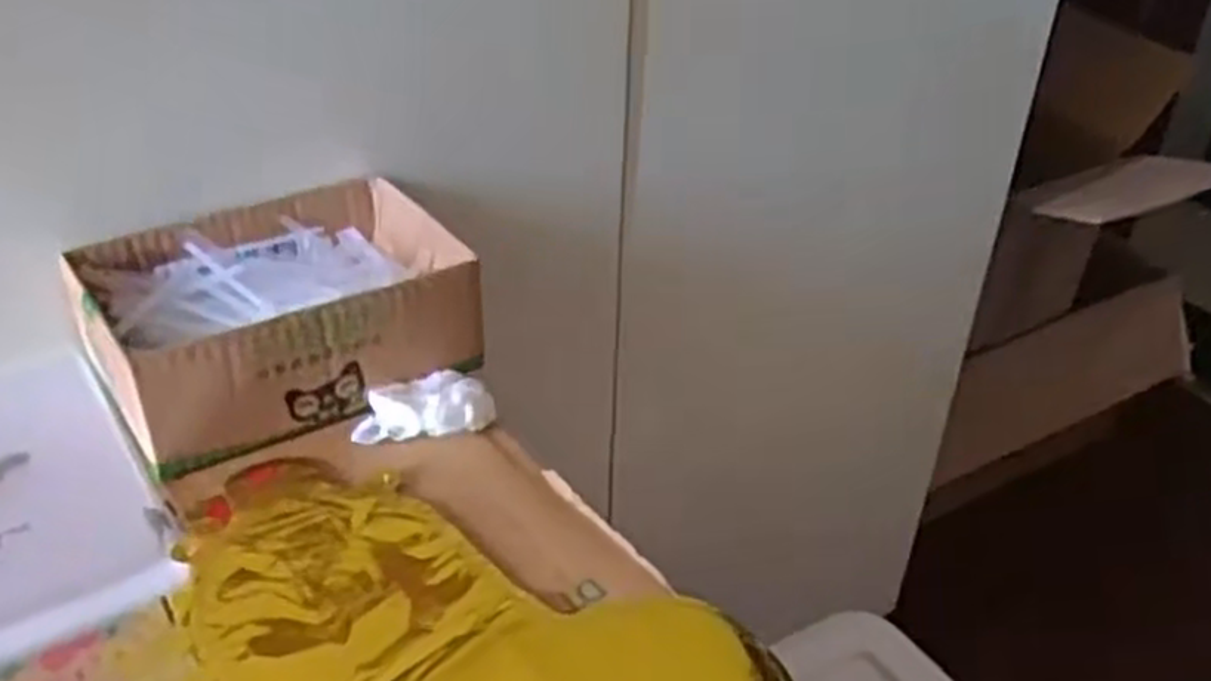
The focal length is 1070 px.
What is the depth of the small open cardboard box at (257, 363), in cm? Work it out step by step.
Opposite edges: (103, 376), (473, 251)
Physical span ≈ 21.0 cm
Span in the image = √((473 − 103)² + (376 − 251)²) = 391 px
Distance = focal length × physical span / span in the image = 1070 × 21.0 / 391 = 57.5 cm
